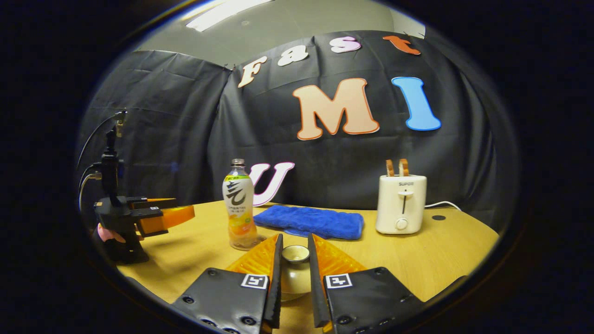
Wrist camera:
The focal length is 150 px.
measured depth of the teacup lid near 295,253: 11 cm
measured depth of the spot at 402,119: 48 cm
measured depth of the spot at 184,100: 79 cm
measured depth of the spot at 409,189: 28 cm
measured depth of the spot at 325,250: 10 cm
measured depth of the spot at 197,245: 26 cm
